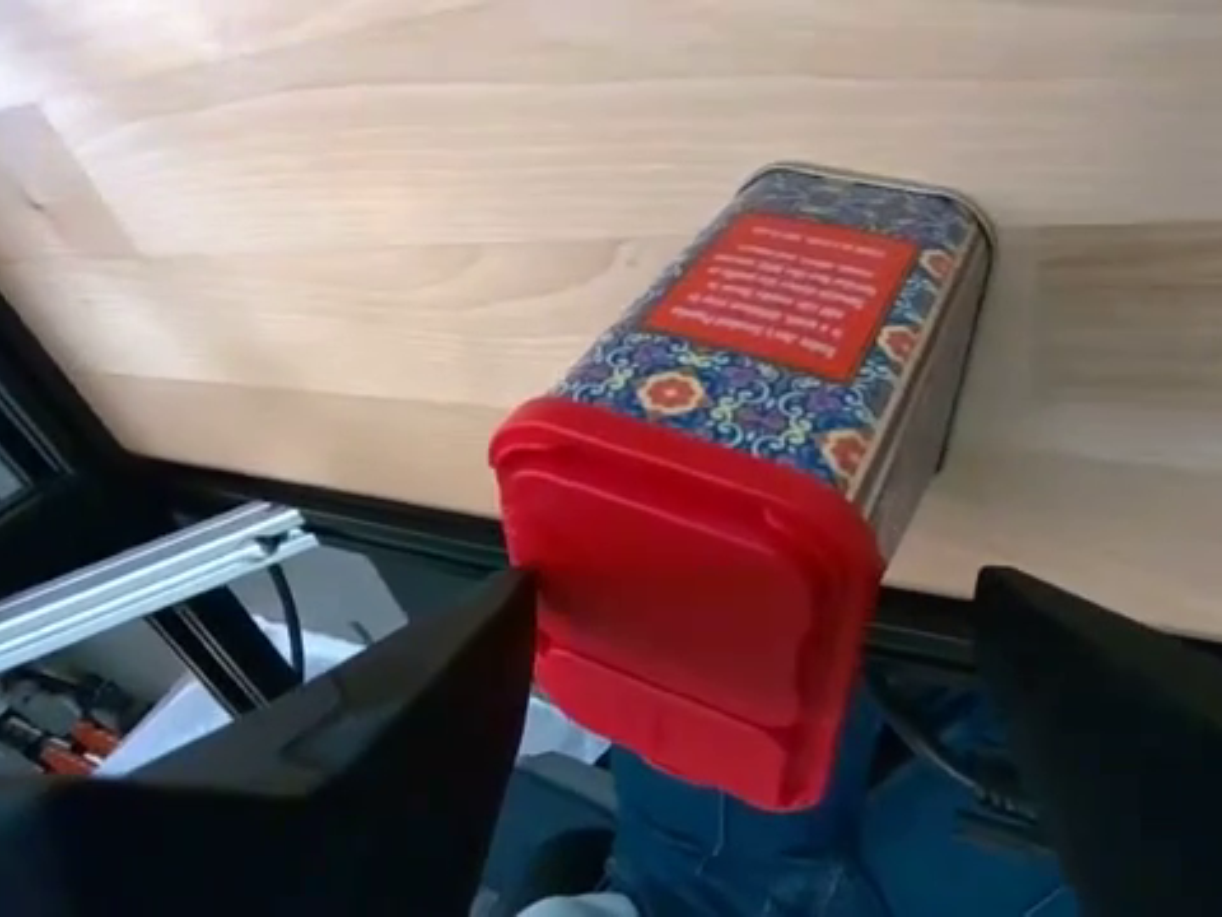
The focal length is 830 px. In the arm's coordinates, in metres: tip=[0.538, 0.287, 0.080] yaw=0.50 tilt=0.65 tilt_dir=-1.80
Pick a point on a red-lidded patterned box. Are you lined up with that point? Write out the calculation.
Red-lidded patterned box: pixel (744, 485)
Spot straight below the gripper: (772, 597)
Offset right in the image ≈ -0.002 m
Offset up in the image ≈ 0.028 m
Image right, in the arm's axes = (cos(yaw), sin(yaw)) = (cos(0.50), sin(0.50)) = (0.878, 0.479)
Image up, in the arm's axes = (-sin(yaw), cos(yaw)) = (-0.479, 0.878)
Move = offset right × image right + offset up × image up = -0.002 × (0.878, 0.479) + 0.028 × (-0.479, 0.878) = (-0.015, 0.024) m
New position = tip + move = (0.538, 0.287) + (-0.015, 0.024) = (0.523, 0.311) m
Distance to move = √((-0.015)² + 0.024²) = 0.028 m
Lined up (within 0.02 m)? 0.028 ≥ 0.02, so no
